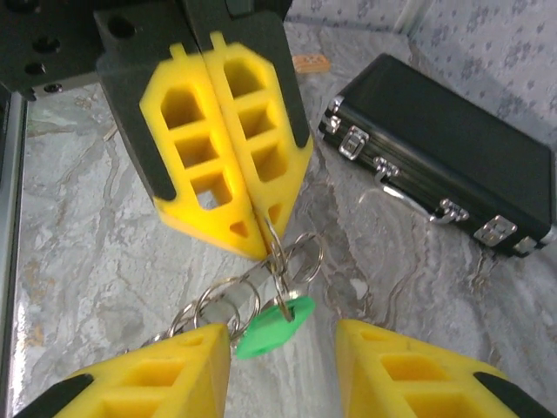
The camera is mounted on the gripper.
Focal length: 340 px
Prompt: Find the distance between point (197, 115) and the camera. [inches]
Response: I'd estimate 4in.

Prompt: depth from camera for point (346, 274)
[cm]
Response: Roughly 35cm from the viewpoint.

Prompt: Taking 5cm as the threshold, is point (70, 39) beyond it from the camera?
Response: yes

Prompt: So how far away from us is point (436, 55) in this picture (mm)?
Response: About 737mm.

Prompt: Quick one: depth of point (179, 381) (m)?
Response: Somewhere near 0.06m.

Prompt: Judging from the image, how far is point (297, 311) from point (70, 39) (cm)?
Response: I get 10cm.

